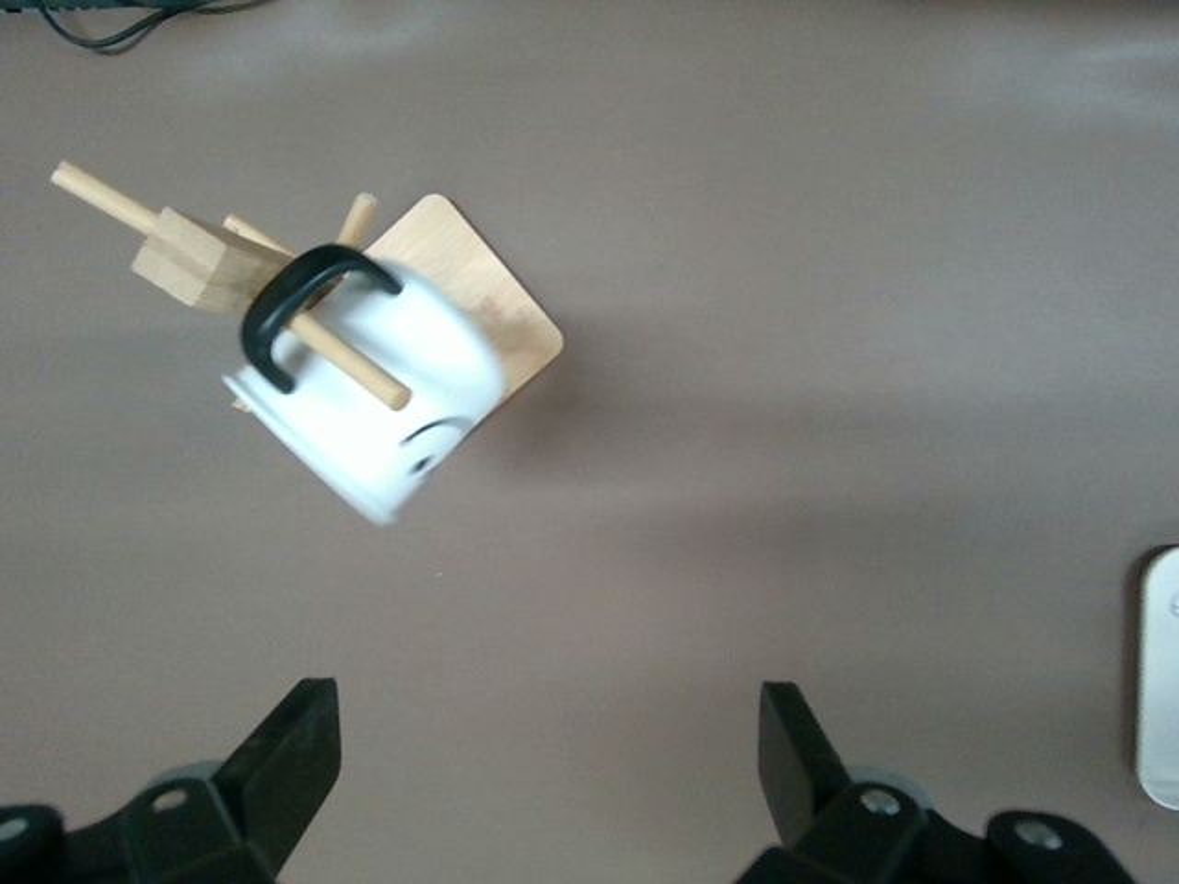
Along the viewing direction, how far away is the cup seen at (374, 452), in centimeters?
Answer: 29.3
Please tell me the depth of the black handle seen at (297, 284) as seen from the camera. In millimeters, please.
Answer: 261
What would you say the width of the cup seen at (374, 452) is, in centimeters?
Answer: 9.9
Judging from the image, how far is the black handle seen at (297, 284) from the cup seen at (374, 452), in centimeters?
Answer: 7.2
